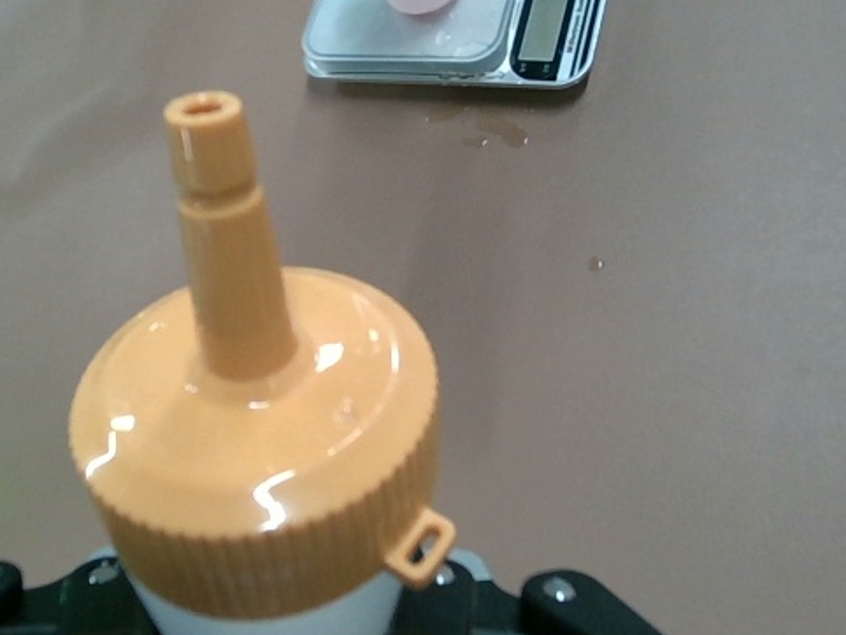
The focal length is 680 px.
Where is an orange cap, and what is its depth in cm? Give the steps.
Position in the image: (255, 418)
Opposite edges: (218, 93), (276, 614)
Size in the image = sqrt((276 - 218)^2 + (614 - 93)^2) = 524 px
Actual size: about 6.6 cm
Depth = focal length * actual size / size in the image = 680 * 6.6 / 524 = 8.6 cm
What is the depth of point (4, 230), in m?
0.59
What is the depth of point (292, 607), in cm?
8.8
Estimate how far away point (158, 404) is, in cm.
8.9
